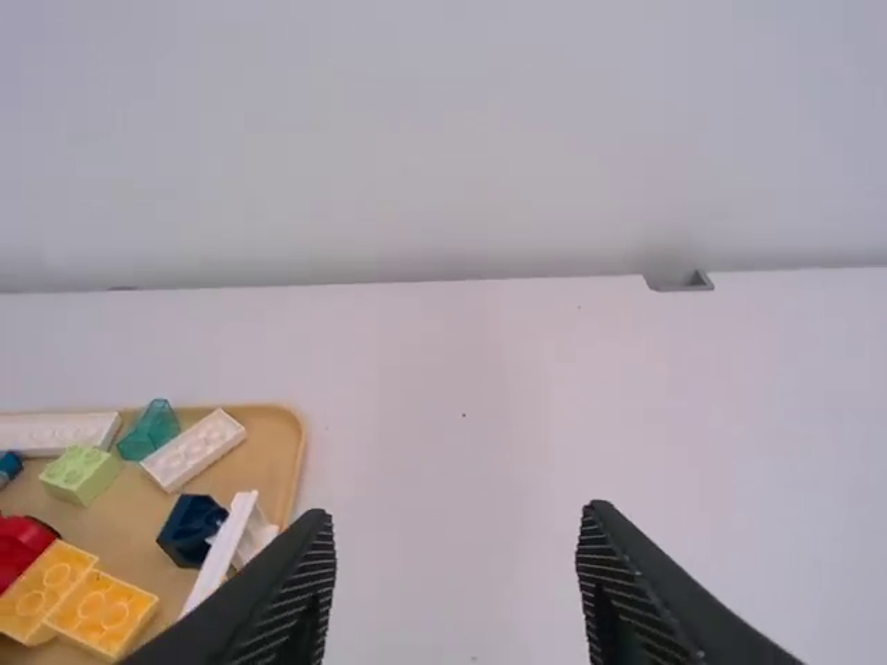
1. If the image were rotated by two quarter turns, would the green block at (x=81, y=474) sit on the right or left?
Right.
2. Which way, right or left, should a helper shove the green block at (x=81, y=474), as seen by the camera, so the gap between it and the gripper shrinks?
Right.
